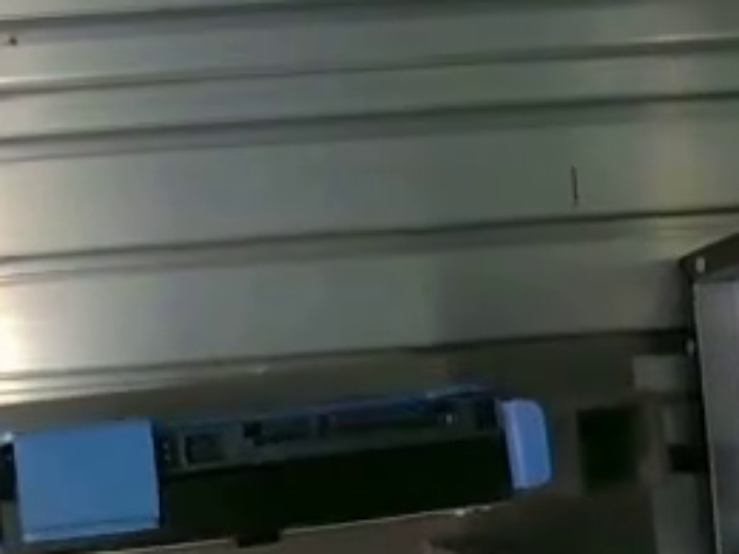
Which has the larger distance to the camera, the surface at x=32, y=498 or the surface at x=632, y=197?

the surface at x=632, y=197

How far apart are the surface at x=333, y=467 and the surface at x=723, y=336 in real space, point to point in inches?

Approximately 8.3 inches.

The surface at x=370, y=481 — depth in inches?

I'd say 8.6 inches.

What's the depth to the surface at x=368, y=512 in inches?

About 8.5 inches.

I'm trying to tell which is farther from the camera, the surface at x=333, y=467 or the surface at x=618, y=373.

The surface at x=618, y=373, I'd say.

What's the camera depth reading for the surface at x=723, y=336 in inches?

Close to 15.3 inches.

Kindly provide the distance between the surface at x=368, y=512 and the surface at x=618, y=373. (in inches)

About 7.6 inches, straight-line.

